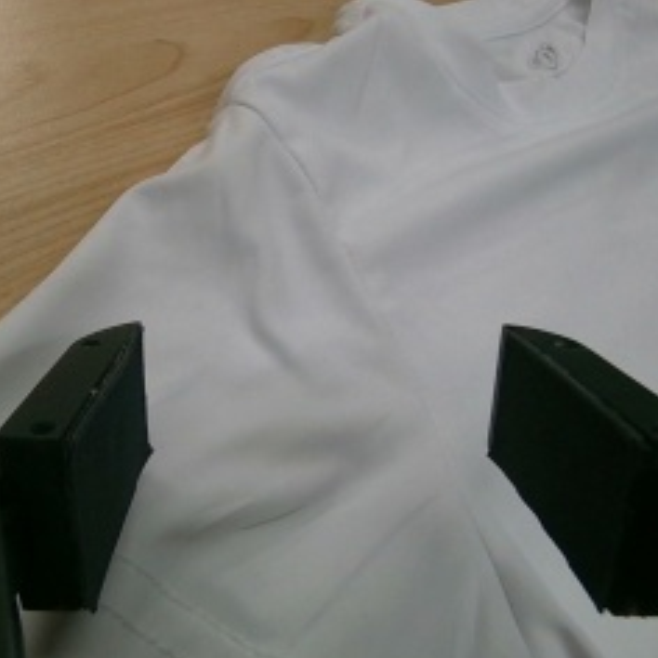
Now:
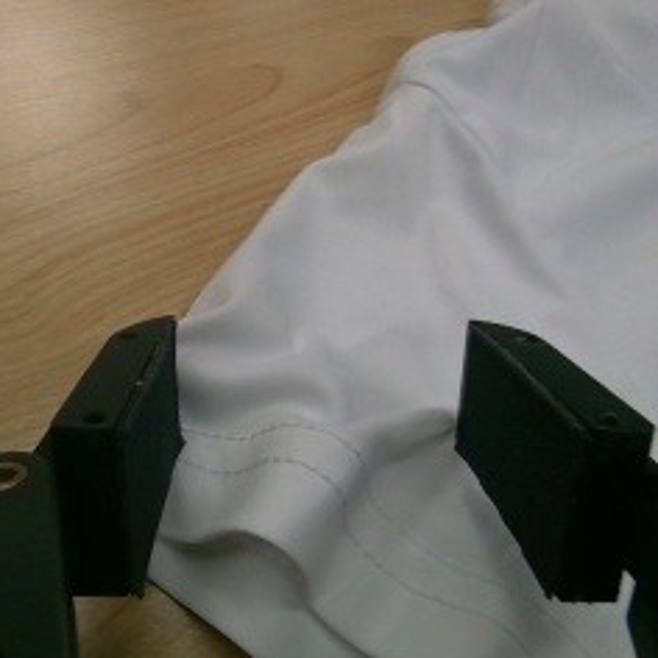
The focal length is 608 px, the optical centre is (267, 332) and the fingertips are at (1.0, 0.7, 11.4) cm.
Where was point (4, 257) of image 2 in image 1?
out of view
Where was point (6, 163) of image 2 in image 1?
out of view
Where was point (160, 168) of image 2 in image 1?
[62, 144]
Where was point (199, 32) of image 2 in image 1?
[101, 1]
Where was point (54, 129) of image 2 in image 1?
out of view
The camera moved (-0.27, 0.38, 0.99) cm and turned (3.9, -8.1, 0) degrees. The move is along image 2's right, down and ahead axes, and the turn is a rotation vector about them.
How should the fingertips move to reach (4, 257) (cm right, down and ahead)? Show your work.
In image 1: out of view, so can't triangulate
Depth ≈ 12.4 cm
Right of the camera = (x - centre x) * depth / focal length = (4 - 267) * 12.4 / 608 = -5.4 cm
Down from the camera = (y - centre y) * depth / focal length = (257 - 332) * 12.4 / 608 = -1.5 cm
Offset = (right, down, depth) - fingertips = (-5.4, -1.5, 12.4) - (1.0, 0.7, 11.4) = (-6.4, -2.2, 1.0) cm
Is that point where the fingertips would close? no
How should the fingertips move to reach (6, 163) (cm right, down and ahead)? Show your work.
In image 1: out of view, so can't triangulate
Depth ≈ 13.8 cm
Right of the camera = (x - centre x) * depth / focal length = (6 - 267) * 13.8 / 608 = -5.9 cm
Down from the camera = (y - centre y) * depth / focal length = (163 - 332) * 13.8 / 608 = -3.8 cm
Offset = (right, down, depth) - fingertips = (-5.9, -3.8, 13.8) - (1.0, 0.7, 11.4) = (-6.9, -4.5, 2.4) cm
Is that point where the fingertips would close? no
